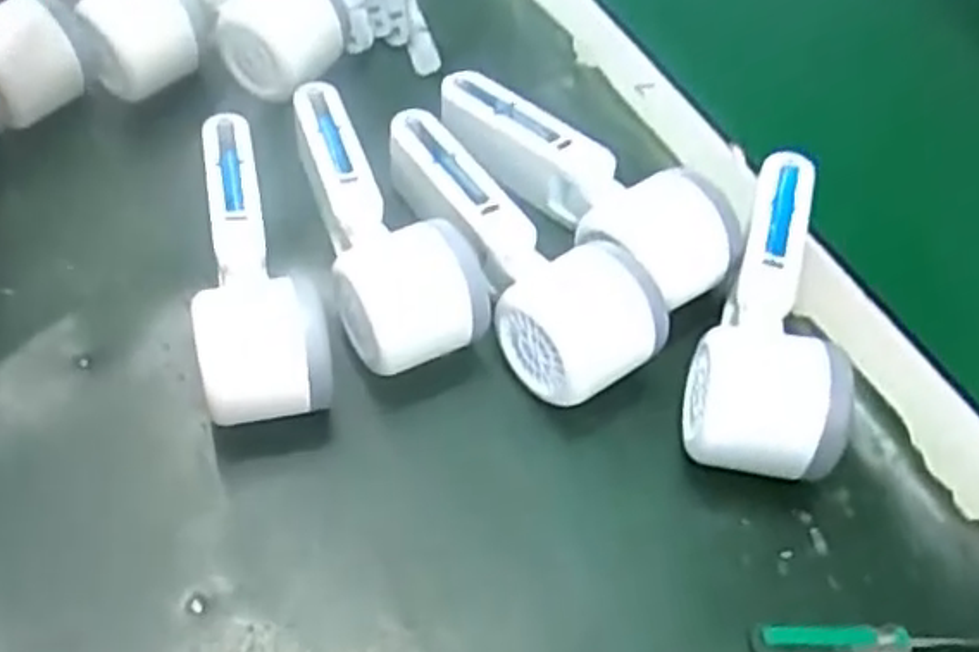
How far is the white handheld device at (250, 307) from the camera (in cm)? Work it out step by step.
Edge pixels: (224, 112), (275, 419)
True size ≈ 14.5 cm
Size in the image = √((275 - 224)² + (419 - 112)²) = 311 px
Focal length ≈ 1000 px
Distance from the camera = focal length · true size / size in the image = 1000 · 14.5 / 311 = 46.6 cm
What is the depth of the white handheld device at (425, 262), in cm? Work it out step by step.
Edge pixels: (315, 82), (435, 360)
True size ≈ 14.6 cm
Size in the image = √((435 - 315)² + (360 - 82)²) = 303 px
Distance from the camera = focal length · true size / size in the image = 1000 · 14.6 / 303 = 48.2 cm
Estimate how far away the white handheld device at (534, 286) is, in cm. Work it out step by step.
Edge pixels: (416, 109), (597, 394)
True size ≈ 16.0 cm
Size in the image = √((597 - 416)² + (394 - 109)²) = 338 px
Distance from the camera = focal length · true size / size in the image = 1000 · 16.0 / 338 = 47.3 cm
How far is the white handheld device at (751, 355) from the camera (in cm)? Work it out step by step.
Edge pixels: (802, 154), (751, 473)
True size ≈ 14.6 cm
Size in the image = √((802 - 751)² + (473 - 154)²) = 323 px
Distance from the camera = focal length · true size / size in the image = 1000 · 14.6 / 323 = 45.2 cm
